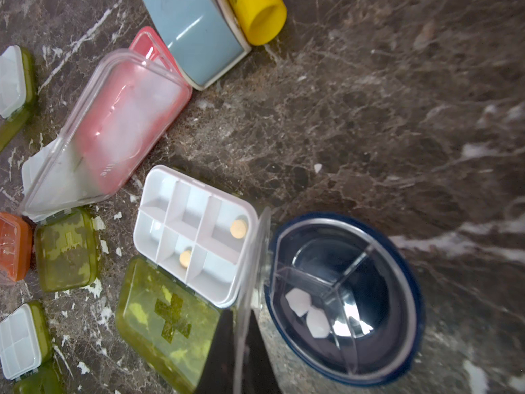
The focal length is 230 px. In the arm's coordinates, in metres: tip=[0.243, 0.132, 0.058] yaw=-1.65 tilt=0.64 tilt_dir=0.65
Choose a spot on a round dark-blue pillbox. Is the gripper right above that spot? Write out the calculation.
Round dark-blue pillbox: pixel (344, 326)
Spot straight below the gripper: (267, 286)
Offset right in the picture ≈ 0.040 m
Offset up in the picture ≈ -0.011 m
Picture right, in the arm's axes = (cos(yaw), sin(yaw)) = (cos(-1.65), sin(-1.65)) = (-0.079, -0.997)
Picture up, in the arm's axes = (-sin(yaw), cos(yaw)) = (0.997, -0.079)
Move = offset right * picture right + offset up * picture up = 0.040 * (-0.079, -0.997) + (-0.011) * (0.997, -0.079) = (-0.014, -0.039) m
Target = tip + move = (0.243, 0.132) + (-0.014, -0.039) = (0.229, 0.093) m
Distance to move = sqrt((-0.014)^2 + (-0.039)^2) = 0.041 m
Lined up (within 0.02 m)? 0.041 >= 0.02, so no
